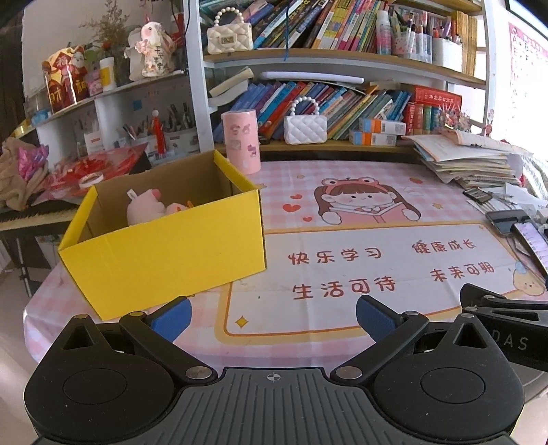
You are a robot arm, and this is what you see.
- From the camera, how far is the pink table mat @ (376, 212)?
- Around 454 millimetres
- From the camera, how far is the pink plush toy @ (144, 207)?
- Around 370 millimetres
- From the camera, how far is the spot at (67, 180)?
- Around 594 millimetres
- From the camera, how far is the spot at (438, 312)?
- Around 257 millimetres
